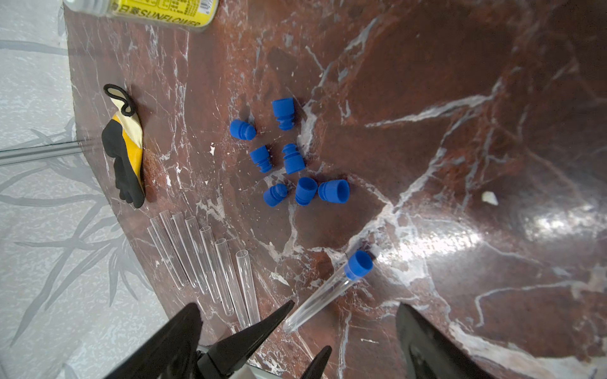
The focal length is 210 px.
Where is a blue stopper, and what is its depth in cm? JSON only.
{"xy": [334, 190], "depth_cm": 14.6}
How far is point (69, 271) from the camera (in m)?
0.655
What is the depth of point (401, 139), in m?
0.125
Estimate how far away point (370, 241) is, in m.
0.159
